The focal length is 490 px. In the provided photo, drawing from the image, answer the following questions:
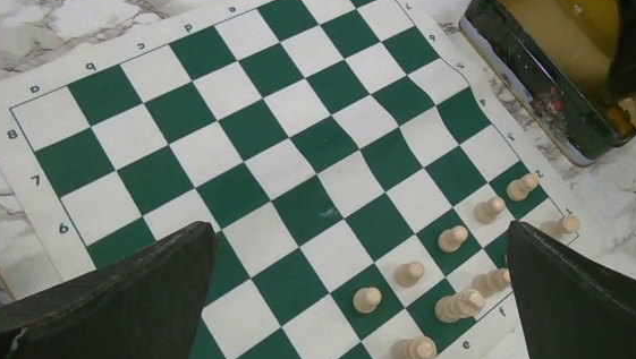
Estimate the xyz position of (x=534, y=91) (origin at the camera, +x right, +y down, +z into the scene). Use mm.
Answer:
(175, -72, 376)

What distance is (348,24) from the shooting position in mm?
406

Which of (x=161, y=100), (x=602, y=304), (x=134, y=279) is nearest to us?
(x=602, y=304)

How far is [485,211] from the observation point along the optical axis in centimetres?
34.8

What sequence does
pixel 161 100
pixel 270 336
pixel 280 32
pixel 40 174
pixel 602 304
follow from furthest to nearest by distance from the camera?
pixel 280 32
pixel 161 100
pixel 40 174
pixel 270 336
pixel 602 304

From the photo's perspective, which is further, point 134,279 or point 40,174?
point 40,174

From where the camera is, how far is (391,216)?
0.350 m

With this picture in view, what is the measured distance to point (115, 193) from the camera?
0.339 metres

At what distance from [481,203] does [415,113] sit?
86 mm

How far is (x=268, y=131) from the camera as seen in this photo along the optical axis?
1.195 ft

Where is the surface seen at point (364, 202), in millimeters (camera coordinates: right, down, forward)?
(34, 16, 352)

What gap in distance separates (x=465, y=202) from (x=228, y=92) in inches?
7.65

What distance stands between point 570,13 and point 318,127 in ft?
0.901

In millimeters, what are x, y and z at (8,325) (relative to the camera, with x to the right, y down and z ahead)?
(-45, 22, 79)

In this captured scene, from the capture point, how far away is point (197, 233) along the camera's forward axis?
140 millimetres

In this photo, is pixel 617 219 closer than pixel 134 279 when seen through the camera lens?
No

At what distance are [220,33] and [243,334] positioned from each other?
225 mm

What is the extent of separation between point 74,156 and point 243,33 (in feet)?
0.491

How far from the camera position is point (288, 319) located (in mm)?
320

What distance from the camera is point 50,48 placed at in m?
0.373

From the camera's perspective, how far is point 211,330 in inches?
12.38

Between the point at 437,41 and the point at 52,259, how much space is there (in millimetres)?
323

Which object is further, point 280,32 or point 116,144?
point 280,32
